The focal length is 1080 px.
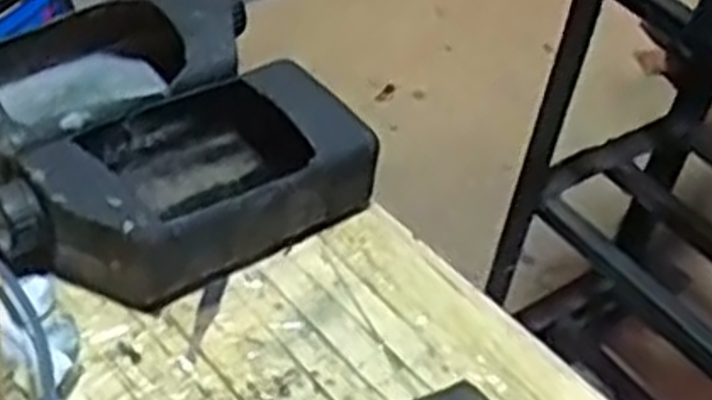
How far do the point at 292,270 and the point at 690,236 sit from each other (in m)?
0.50

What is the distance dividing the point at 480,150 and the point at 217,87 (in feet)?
3.22

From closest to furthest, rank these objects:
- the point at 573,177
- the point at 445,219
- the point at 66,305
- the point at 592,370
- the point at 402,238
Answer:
1. the point at 66,305
2. the point at 402,238
3. the point at 573,177
4. the point at 592,370
5. the point at 445,219

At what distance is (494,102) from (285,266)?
1103 millimetres

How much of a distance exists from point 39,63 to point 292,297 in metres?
0.26

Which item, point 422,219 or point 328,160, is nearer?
point 328,160

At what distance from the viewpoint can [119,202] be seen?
24.07 inches

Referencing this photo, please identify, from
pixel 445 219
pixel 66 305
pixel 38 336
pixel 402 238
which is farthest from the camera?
pixel 445 219

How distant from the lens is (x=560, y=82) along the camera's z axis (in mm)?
932

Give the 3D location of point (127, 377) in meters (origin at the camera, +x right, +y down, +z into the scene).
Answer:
(-0.128, 0.099, 0.595)

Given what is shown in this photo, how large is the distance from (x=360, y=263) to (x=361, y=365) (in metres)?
0.09

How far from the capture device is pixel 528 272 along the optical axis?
149.2 centimetres

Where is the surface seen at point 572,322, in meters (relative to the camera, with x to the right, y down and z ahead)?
(0.237, 0.135, 1.195)

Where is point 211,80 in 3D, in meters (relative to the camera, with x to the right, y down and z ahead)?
(-0.095, -0.078, 0.704)

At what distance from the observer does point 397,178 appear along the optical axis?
1623 mm

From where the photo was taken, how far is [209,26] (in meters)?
0.73

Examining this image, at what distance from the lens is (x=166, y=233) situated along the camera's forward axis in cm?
59.3

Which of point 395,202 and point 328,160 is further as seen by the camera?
point 395,202

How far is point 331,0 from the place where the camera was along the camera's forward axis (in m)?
1.66

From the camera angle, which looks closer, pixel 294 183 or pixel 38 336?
pixel 38 336

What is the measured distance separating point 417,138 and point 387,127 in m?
0.06

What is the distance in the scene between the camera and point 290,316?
0.64 meters

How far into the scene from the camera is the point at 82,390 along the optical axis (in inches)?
23.03
